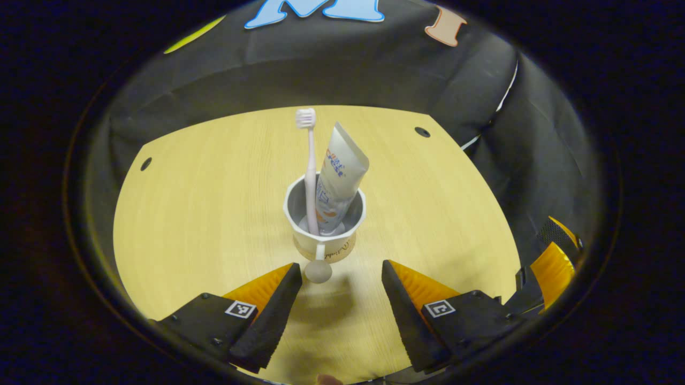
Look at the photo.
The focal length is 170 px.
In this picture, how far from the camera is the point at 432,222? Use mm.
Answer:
316
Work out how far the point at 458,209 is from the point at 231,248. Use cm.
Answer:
49
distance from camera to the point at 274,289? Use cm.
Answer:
10
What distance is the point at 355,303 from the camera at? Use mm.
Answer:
221
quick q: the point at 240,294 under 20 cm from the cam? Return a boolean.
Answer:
True
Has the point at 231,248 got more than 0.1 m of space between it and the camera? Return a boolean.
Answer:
True
